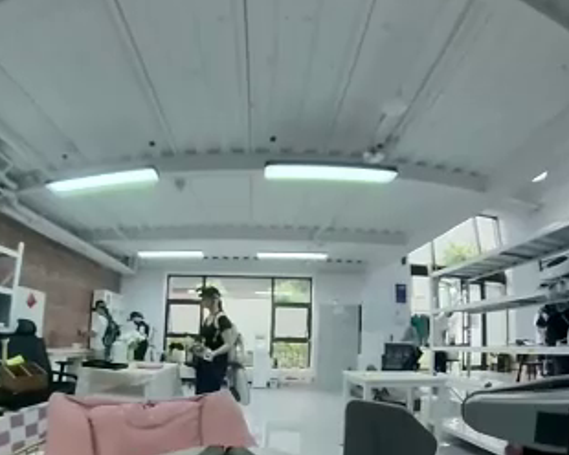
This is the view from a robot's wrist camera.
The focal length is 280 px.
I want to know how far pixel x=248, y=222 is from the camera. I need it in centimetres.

452.2

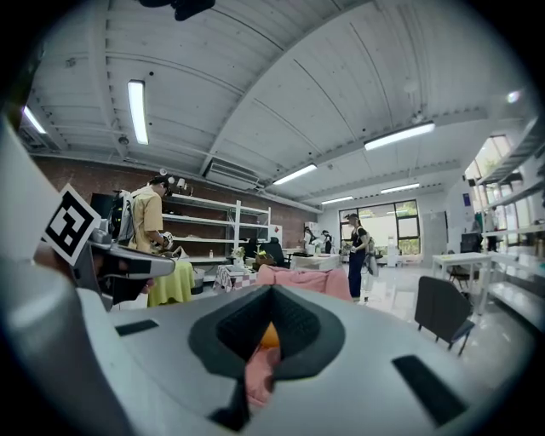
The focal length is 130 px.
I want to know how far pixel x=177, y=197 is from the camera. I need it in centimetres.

221.3

